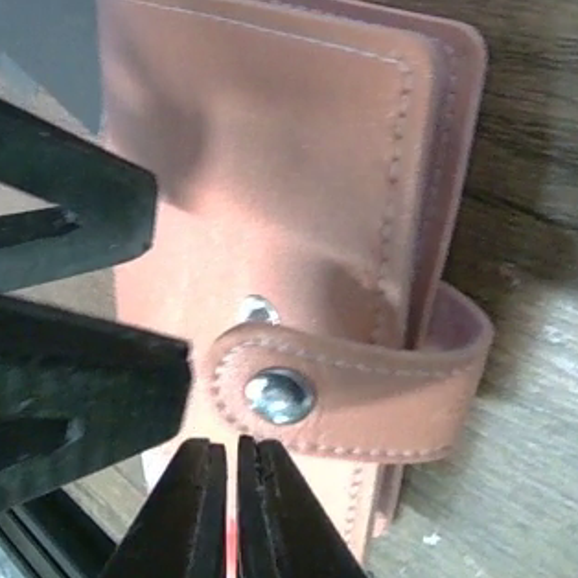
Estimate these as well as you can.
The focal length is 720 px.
Operator: Moving the strap @ 380,365 away from the photo's centre by pulling: which side is the puller on, right or left?
Robot: right
Operator: If the strap @ 380,365 were shoved straight toward the metal snap @ 278,396, which way would it slide in the camera's view, left or right?
Robot: left
